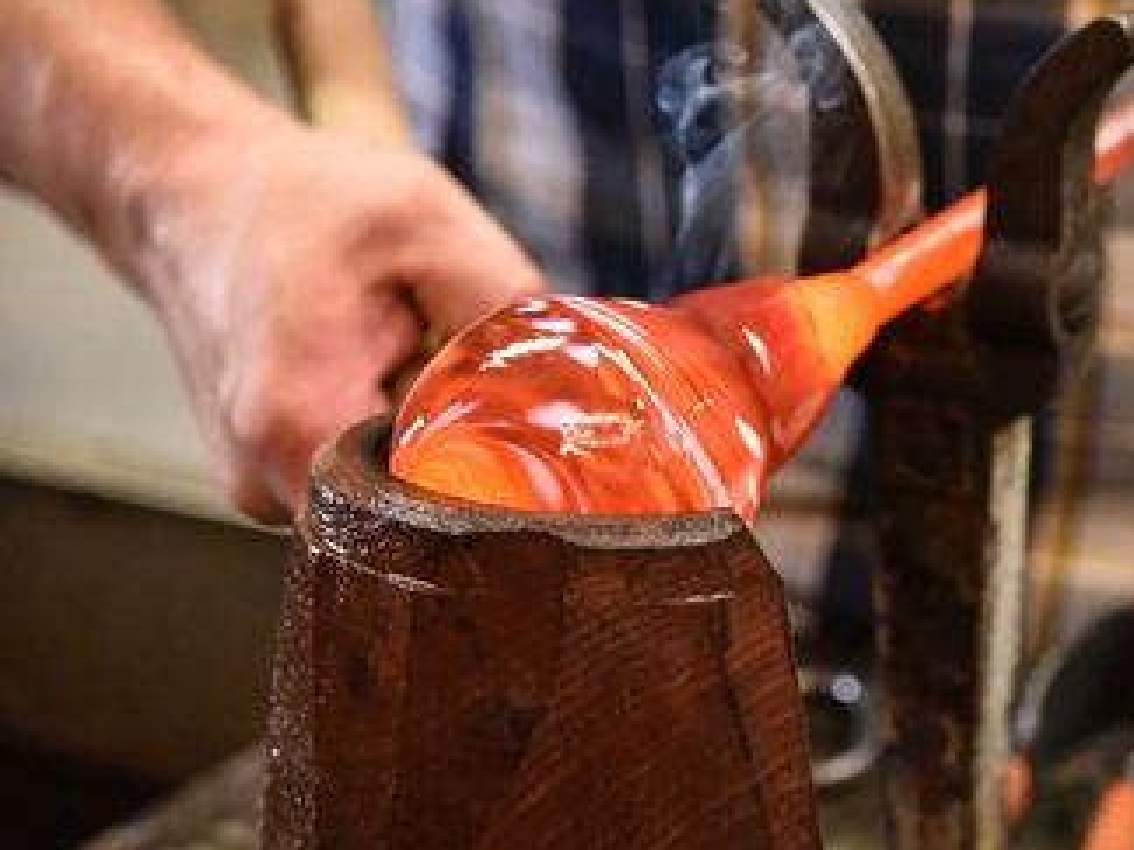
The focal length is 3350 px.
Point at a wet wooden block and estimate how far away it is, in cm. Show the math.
Position in the image: (533, 711)
Endpoints: (281, 662), (806, 767)
Apparent size = sqrt((806 - 281)^2 + (767 - 662)^2) = 535 px
Real size ≈ 14.0 cm
Distance = focal length * real size / apparent size = 3350 * 14.0 / 535 = 87.7 cm
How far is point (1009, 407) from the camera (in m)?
1.068
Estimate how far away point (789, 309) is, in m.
0.991
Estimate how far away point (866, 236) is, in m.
1.085
